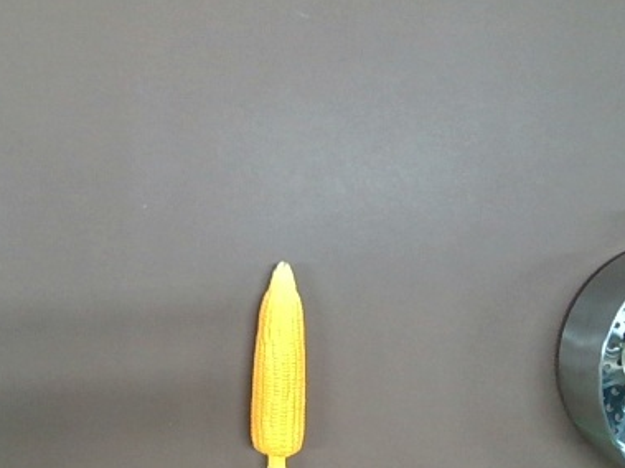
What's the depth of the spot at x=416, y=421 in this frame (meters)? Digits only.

0.624

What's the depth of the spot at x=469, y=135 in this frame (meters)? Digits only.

0.623

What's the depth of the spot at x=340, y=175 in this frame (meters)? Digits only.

0.613

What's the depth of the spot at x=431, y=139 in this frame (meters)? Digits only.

0.620

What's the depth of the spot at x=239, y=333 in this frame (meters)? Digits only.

0.608

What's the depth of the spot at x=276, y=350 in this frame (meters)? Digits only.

0.579

